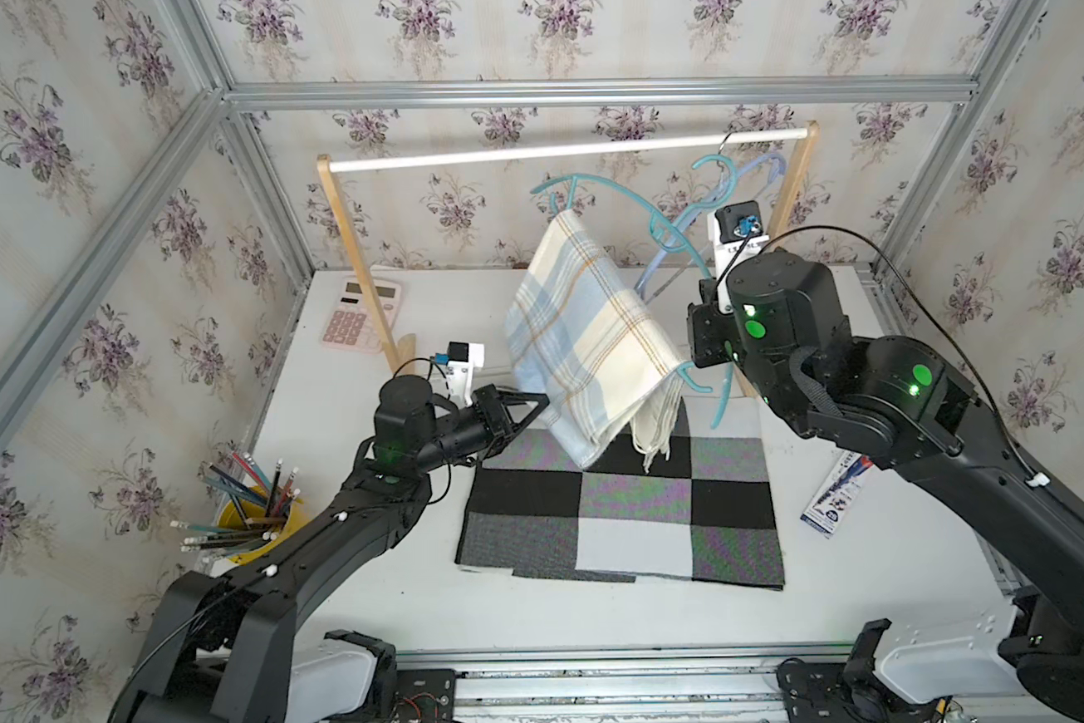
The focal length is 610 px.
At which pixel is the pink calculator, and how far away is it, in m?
(350, 324), 1.117 m
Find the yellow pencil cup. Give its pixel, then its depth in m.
(237, 506), 0.802 m
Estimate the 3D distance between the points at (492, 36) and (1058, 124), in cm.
82.6
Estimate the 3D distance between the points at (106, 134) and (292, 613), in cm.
66.8
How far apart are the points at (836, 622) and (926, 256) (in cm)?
70.6
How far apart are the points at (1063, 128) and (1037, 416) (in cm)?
41.2
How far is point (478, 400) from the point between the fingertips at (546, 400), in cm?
11.0
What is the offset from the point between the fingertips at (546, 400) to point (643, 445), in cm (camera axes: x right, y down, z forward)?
12.7, 5.6, -1.6
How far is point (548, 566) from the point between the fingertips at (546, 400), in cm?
24.2
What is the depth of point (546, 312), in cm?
78.7
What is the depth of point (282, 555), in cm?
49.7
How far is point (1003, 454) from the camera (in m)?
0.401
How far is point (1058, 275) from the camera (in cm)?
86.1
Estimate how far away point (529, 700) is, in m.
0.763
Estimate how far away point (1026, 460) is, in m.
0.406
